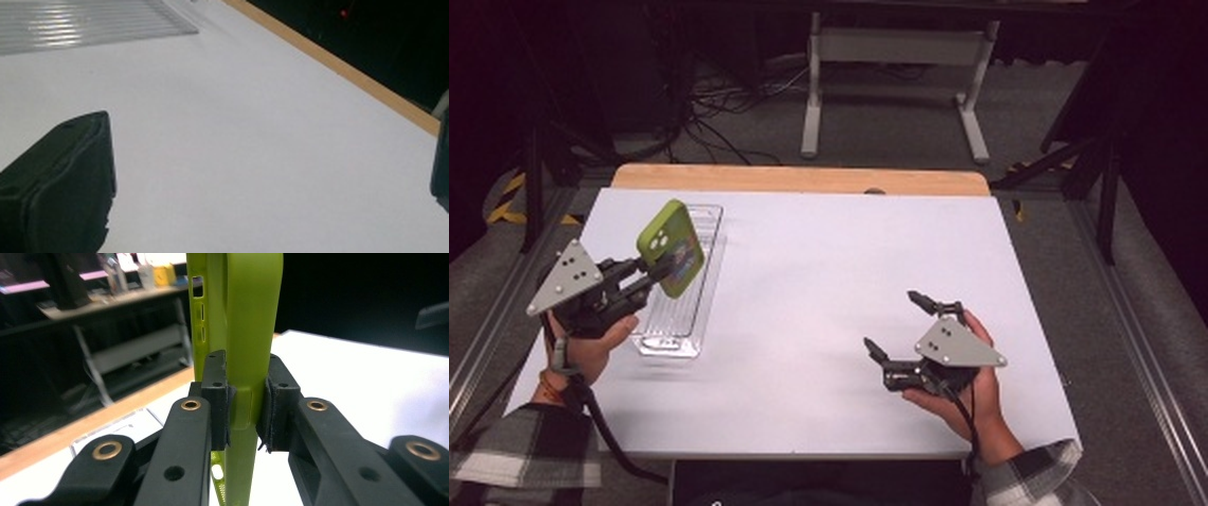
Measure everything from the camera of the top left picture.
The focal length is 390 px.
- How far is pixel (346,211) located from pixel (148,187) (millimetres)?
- 143 millimetres
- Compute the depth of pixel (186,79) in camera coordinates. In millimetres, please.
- 367 millimetres
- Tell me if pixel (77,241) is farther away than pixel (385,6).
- no
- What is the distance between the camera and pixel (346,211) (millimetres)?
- 284 millimetres
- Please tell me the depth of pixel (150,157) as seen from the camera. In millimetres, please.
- 273 millimetres
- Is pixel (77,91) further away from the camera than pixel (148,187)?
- yes
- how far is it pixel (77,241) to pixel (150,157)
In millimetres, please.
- 197 millimetres
